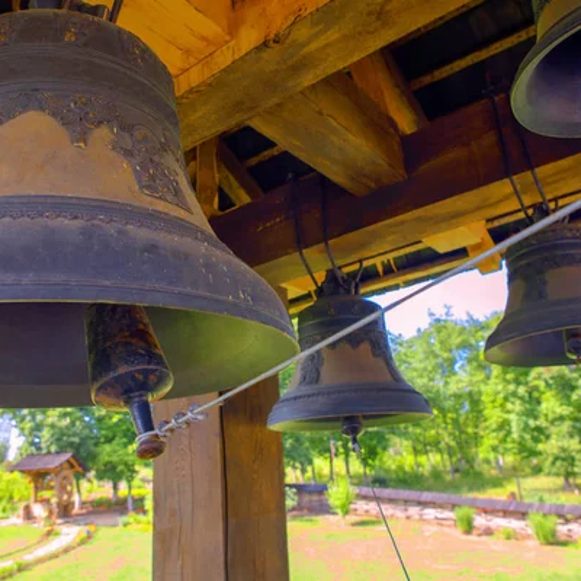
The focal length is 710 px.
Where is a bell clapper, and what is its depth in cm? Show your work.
Location: (127, 368)
Edge pixels: (108, 304), (153, 456)
Apparent size = sqrt((153 - 108)^2 + (456 - 304)^2) = 159 px
Real size ≈ 22.0 cm
Depth = focal length * real size / apparent size = 710 * 22.0 / 159 = 98.2 cm
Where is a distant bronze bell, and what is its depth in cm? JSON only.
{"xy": [565, 304], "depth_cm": 162.9}
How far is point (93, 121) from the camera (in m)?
1.085
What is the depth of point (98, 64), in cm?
113.3
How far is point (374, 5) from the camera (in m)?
1.215
